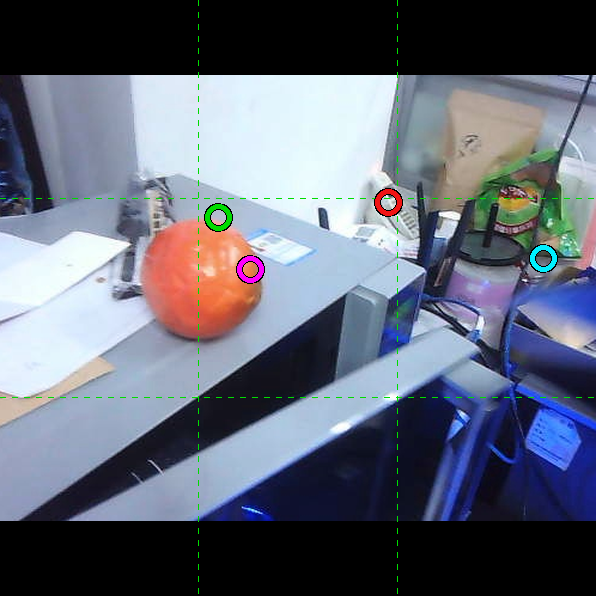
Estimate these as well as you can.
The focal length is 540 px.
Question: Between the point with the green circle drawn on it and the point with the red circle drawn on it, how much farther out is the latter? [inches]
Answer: 22.7

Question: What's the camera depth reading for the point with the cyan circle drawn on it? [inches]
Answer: 39.9

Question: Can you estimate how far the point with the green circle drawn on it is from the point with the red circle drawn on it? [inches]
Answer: 25.4

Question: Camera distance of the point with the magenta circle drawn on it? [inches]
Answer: 13.6

